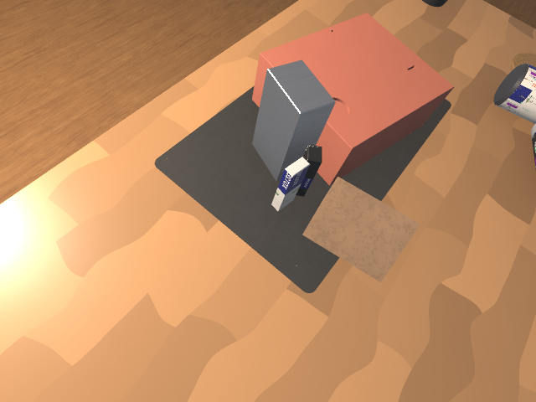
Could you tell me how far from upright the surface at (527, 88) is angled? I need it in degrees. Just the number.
37

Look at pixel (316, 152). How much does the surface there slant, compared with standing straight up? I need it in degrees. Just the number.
90

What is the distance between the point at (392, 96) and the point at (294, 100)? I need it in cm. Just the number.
15.3

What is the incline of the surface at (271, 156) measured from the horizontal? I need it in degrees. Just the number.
90

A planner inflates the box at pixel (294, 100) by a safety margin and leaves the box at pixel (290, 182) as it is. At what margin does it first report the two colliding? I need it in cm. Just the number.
1.9

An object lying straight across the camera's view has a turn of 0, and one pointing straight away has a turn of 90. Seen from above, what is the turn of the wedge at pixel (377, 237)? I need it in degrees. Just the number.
31

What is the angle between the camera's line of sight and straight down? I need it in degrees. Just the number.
30

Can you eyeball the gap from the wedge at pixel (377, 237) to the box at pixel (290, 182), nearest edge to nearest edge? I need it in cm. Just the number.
2.9

